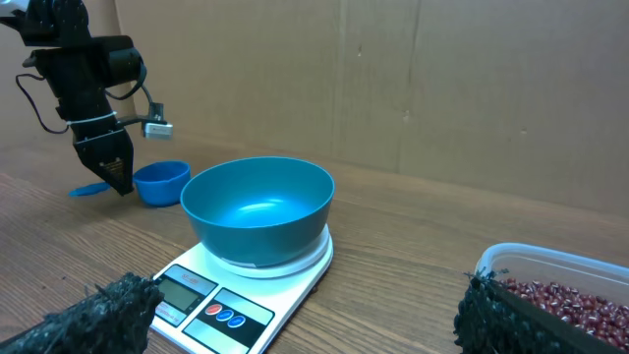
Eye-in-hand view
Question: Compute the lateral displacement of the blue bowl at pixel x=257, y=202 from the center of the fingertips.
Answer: Left 76 millimetres

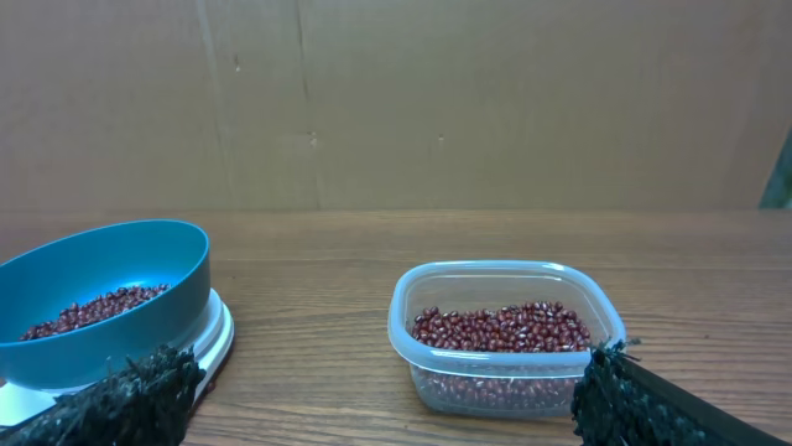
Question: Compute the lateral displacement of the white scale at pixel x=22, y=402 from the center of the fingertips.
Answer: Left 274 millimetres

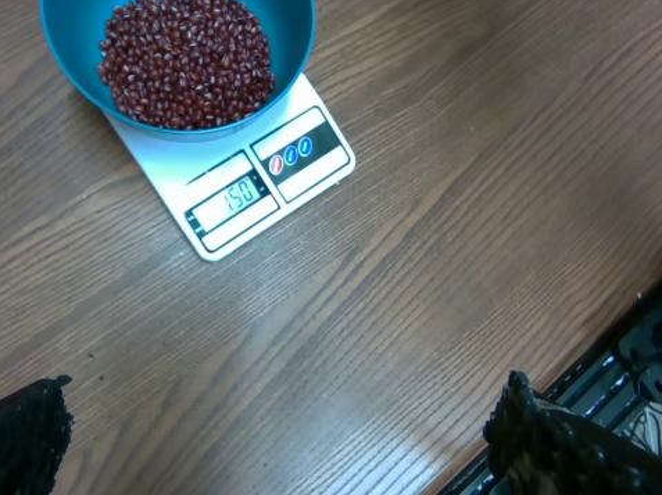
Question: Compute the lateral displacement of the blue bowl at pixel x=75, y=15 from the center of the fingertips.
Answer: Left 141 millimetres

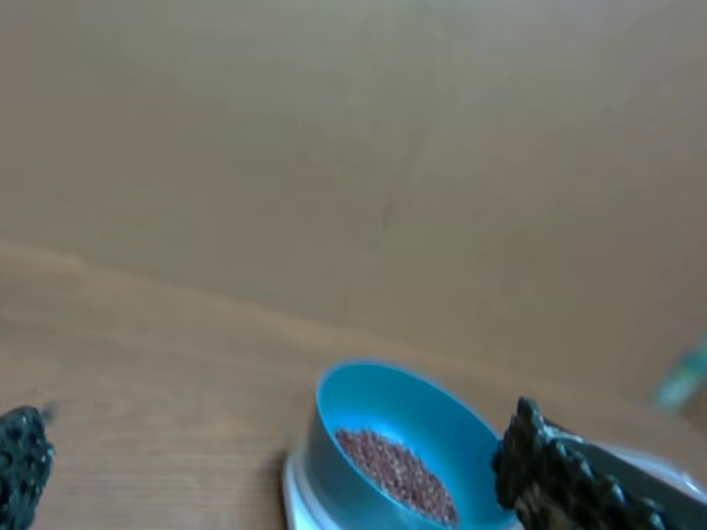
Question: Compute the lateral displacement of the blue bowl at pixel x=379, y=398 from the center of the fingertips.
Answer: Right 88 millimetres

